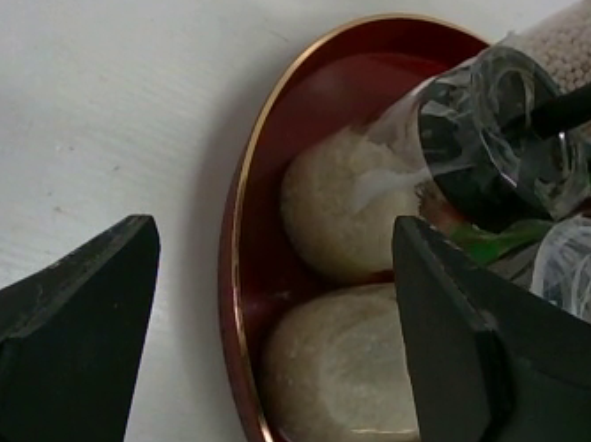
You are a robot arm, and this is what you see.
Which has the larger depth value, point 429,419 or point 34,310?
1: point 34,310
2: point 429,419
2
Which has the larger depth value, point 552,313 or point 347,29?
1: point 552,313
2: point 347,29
2
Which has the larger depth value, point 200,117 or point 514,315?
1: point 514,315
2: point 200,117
2
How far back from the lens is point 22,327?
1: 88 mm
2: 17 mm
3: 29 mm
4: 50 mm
1
